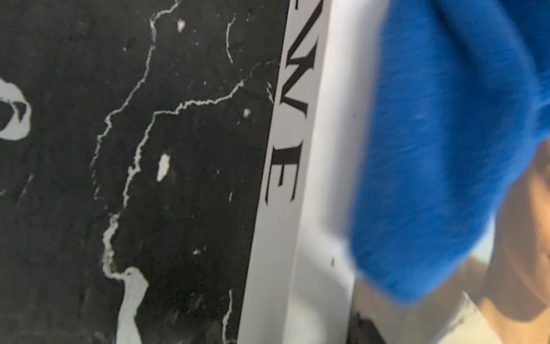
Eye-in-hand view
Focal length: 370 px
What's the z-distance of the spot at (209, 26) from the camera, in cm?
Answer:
12.2 cm
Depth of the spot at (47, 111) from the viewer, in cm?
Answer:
10.9 cm
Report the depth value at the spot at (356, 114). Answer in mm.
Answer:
97 mm
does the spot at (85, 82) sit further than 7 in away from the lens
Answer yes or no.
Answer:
No
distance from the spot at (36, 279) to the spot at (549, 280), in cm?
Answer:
15.1 cm
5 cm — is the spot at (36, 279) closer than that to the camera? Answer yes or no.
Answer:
No
